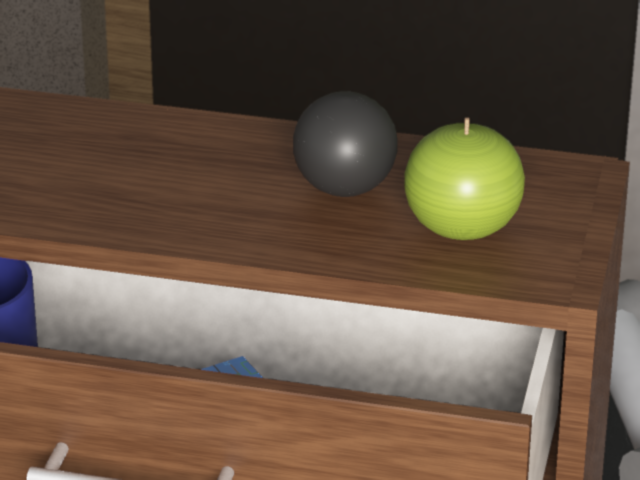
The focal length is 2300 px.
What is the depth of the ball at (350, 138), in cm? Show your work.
Actual size ≈ 6.6 cm
Opposite edges: (308, 181), (382, 107)
Apparent size = √((382 − 308)² + (181 − 107)²) = 105 px
Distance from the camera = focal length × actual size ÷ apparent size = 2300 × 6.6 ÷ 105 = 144.6 cm
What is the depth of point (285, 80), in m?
3.671
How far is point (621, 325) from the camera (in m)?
1.879
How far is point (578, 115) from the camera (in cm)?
354.1
